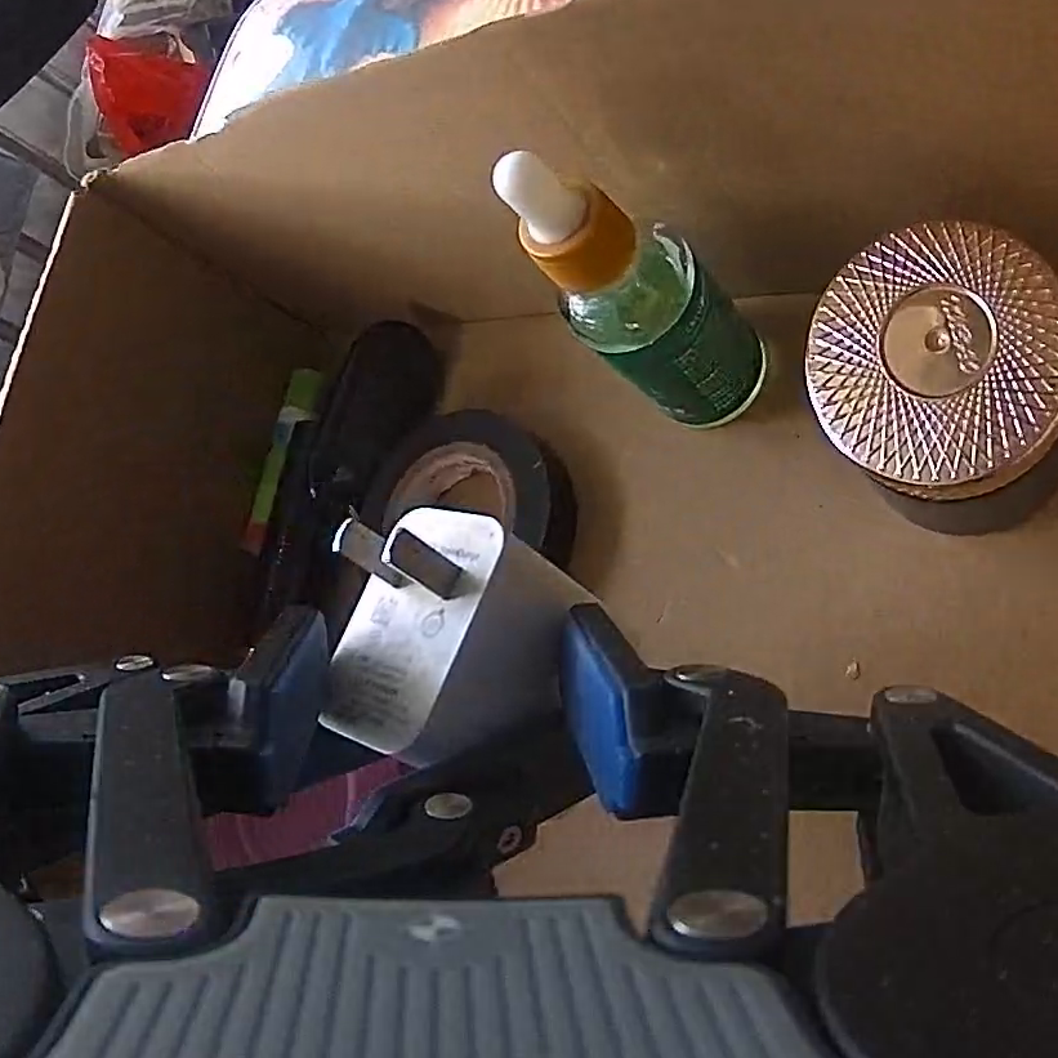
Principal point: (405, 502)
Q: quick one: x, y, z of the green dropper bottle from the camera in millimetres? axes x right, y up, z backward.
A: (45, 22, -206)
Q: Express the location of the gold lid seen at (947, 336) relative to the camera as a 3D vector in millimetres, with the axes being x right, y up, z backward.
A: (102, 13, -173)
